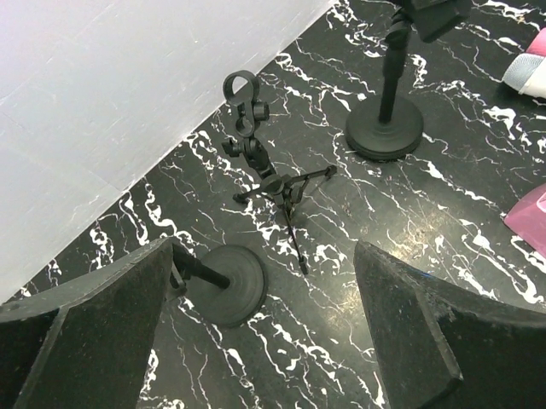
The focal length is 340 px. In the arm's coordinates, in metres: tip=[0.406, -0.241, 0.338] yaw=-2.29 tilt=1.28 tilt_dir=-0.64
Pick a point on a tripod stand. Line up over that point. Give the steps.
Tripod stand: at (279, 189)
Where the gripper would land: (326, 313)
Offset right in the image ≈ -0.037 m
Offset up in the image ≈ 0.132 m
Image right, in the arm's axes = (cos(yaw), sin(yaw)) = (cos(-2.29), sin(-2.29)) = (-0.659, -0.752)
Image up, in the arm's axes = (-sin(yaw), cos(yaw)) = (0.752, -0.659)
Move = offset right × image right + offset up × image up = -0.037 × (-0.659, -0.752) + 0.132 × (0.752, -0.659) = (0.124, -0.059) m
Goal = tip + move = (0.406, -0.241) + (0.124, -0.059) = (0.530, -0.300) m
Distance to move = √(0.124² + (-0.059)²) = 0.137 m
Lined up before moving (within 0.02 m)? 0.137 ≥ 0.02, so no
